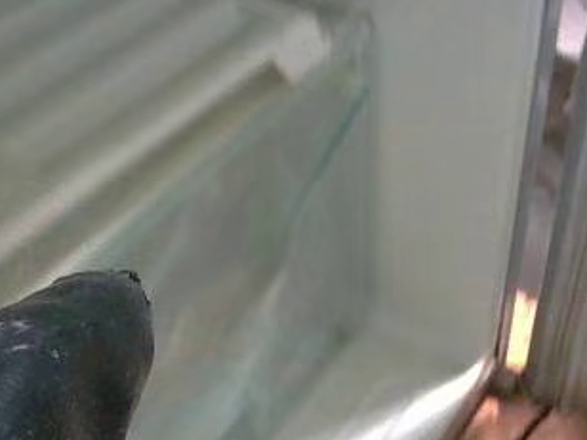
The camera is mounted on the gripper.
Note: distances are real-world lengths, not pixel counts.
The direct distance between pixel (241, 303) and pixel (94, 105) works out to 5.1 inches.
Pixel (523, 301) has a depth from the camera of 16.5 inches.
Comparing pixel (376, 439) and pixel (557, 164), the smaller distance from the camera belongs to pixel (557, 164).
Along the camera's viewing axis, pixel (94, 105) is 10.6 inches out.
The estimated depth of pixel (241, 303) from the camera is 14.4 inches.
